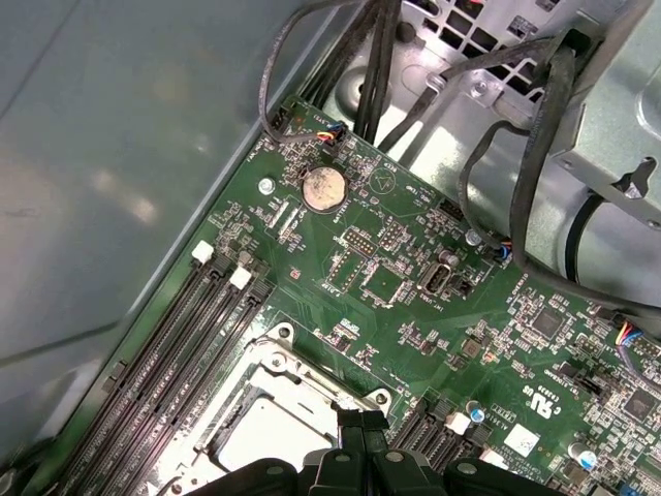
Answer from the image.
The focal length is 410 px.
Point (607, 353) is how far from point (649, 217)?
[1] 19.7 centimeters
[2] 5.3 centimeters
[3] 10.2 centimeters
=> 3
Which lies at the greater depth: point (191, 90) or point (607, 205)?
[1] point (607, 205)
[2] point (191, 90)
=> 1
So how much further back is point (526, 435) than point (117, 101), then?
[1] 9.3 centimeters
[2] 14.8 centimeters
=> 1
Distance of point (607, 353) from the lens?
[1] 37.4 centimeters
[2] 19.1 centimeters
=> 2
